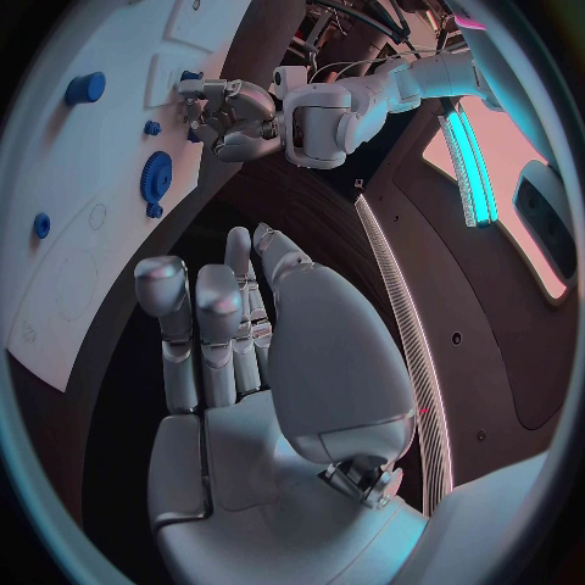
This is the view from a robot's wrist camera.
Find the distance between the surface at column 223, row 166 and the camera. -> About 447 mm.
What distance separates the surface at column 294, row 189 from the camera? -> About 1642 mm.
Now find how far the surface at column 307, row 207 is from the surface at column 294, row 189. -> About 269 mm.
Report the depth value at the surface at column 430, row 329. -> About 1048 mm.
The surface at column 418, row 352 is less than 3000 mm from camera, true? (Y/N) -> Y.
